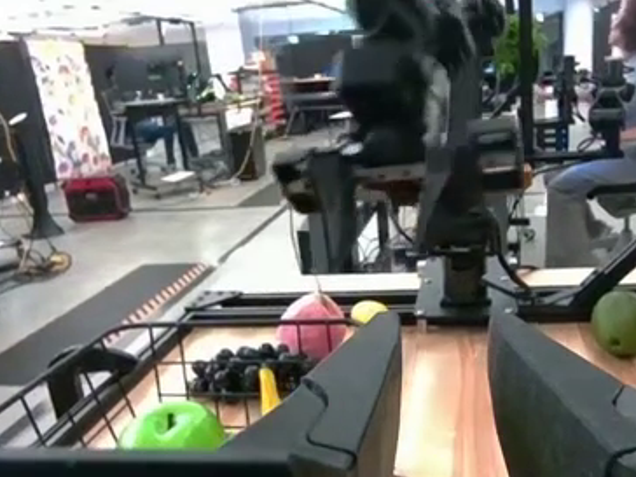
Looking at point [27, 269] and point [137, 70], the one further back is point [137, 70].
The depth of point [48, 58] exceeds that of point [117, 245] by 0.84 m.
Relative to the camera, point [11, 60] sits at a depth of 4.24 m.
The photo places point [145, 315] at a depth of 2.92 m.
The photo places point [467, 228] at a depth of 0.66 m.
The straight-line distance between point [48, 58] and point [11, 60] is 0.82 m.
